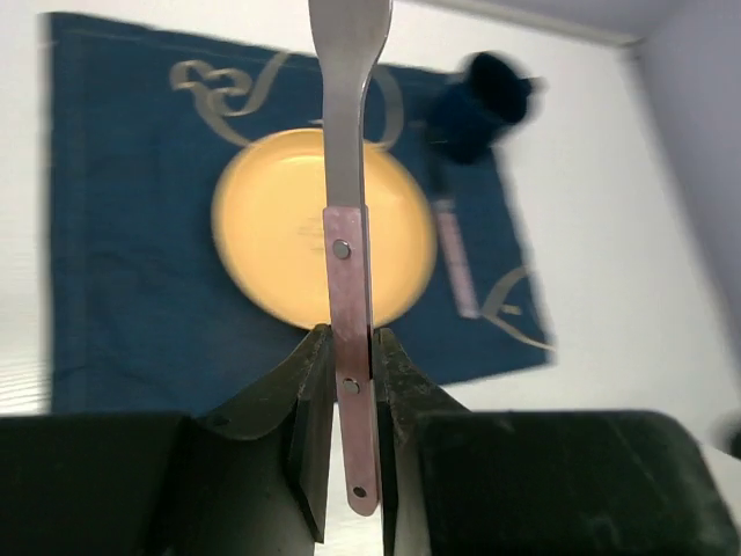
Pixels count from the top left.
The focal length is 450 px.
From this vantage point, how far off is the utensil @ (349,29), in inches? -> It's roughly 4.5 inches from the lens.
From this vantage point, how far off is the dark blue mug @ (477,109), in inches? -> It's roughly 17.7 inches from the lens.
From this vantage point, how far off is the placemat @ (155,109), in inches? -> It's roughly 15.9 inches from the lens.
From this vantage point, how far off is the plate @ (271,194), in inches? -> It's roughly 16.4 inches from the lens.
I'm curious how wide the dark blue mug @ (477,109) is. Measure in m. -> Approximately 0.074 metres.
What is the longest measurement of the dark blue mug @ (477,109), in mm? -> Best guess, 111 millimetres.
